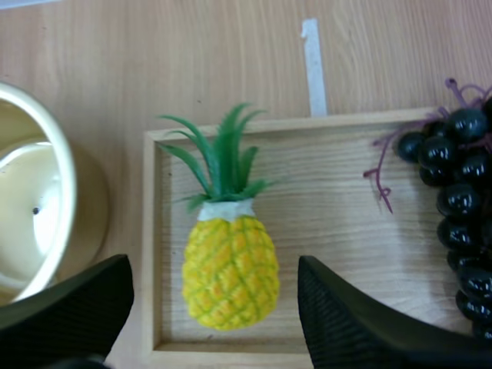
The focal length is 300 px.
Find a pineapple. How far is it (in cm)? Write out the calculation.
Pixel: (231, 284)
Endpoints: (213, 142), (237, 328)
Span in pixels = sqrt((237 - 213)^2 + (328 - 142)^2) = 188 px
Physical span ≈ 10.2 cm
Distance from the camera = focal length * physical span / span in pixels = 300 * 10.2 / 188 = 16.3 cm
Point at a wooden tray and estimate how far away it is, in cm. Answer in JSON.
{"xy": [327, 214], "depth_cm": 20.8}
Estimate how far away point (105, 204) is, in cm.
23.2
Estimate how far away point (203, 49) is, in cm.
25.0
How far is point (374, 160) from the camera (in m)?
0.208
